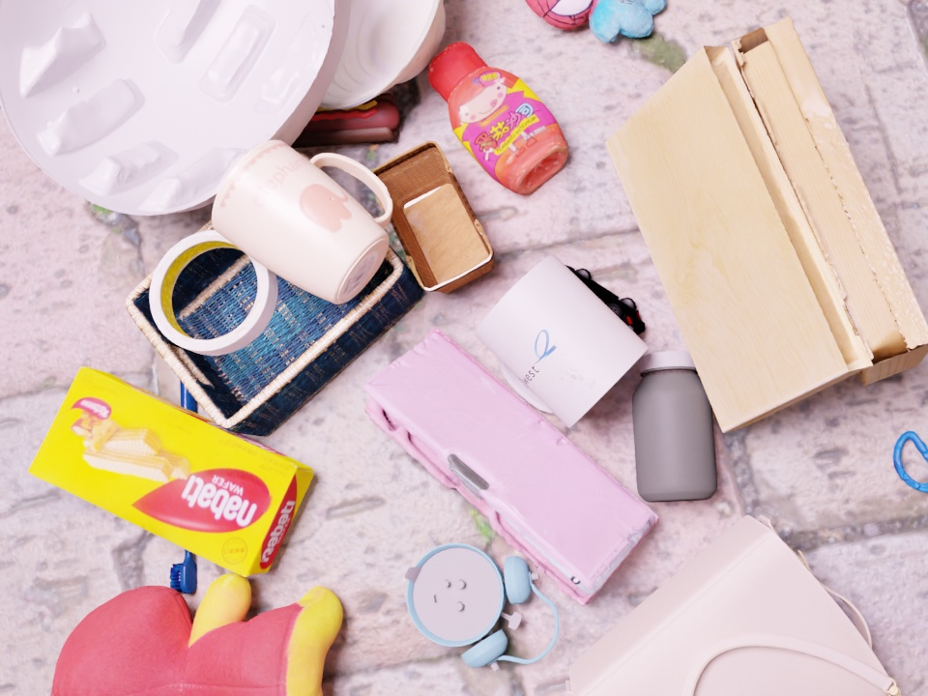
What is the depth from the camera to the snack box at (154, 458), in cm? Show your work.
Edge pixels: (53, 419), (289, 529)
Physical size across the line of sight ≈ 20.4 cm
Apparent size = sqrt((289 - 53)^2 + (529 - 419)^2) = 260 px
Focal length ≈ 890 px
Distance from the camera = focal length * physical size / apparent size = 890 * 20.4 / 260 = 69.8 cm
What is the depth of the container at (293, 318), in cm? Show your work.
Edge pixels: (186, 406), (379, 235)
Physical size across the line of sight ≈ 20.8 cm
Apparent size = sqrt((379 - 186)^2 + (406 - 235)^2) = 258 px
Distance from the camera = focal length * physical size / apparent size = 890 * 20.8 / 258 = 71.8 cm
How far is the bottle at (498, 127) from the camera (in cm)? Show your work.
Edge pixels: (439, 52), (550, 177)
Physical size across the line of sight ≈ 13.9 cm
Apparent size = sqrt((550 - 439)^2 + (177 - 52)^2) = 167 px
Distance from the camera = focal length * physical size / apparent size = 890 * 13.9 / 167 = 74.1 cm
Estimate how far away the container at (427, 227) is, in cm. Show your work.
Edge pixels: (397, 156), (467, 284)
Physical size across the line of sight ≈ 11.8 cm
Apparent size = sqrt((467 - 397)^2 + (284 - 156)^2) = 146 px
Distance from the camera = focal length * physical size / apparent size = 890 * 11.8 / 146 = 71.9 cm
